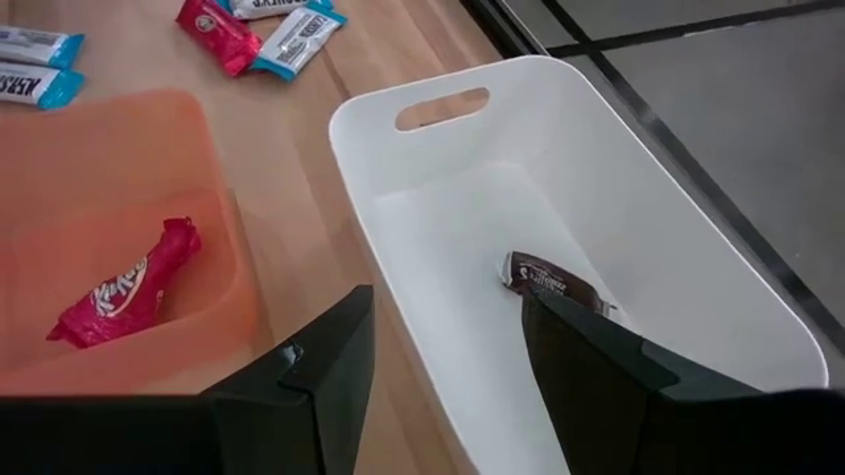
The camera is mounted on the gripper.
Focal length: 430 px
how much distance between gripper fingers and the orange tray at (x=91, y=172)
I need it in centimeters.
22.5 cm
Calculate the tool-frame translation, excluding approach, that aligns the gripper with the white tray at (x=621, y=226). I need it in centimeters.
9.6 cm to the right; 2.1 cm down
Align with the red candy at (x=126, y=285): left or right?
left
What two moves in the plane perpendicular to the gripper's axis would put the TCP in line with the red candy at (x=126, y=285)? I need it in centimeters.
14.9 cm to the left; 3.7 cm down
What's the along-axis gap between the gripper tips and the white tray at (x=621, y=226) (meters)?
0.120 m
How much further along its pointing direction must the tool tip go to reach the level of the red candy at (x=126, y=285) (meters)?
0.083 m
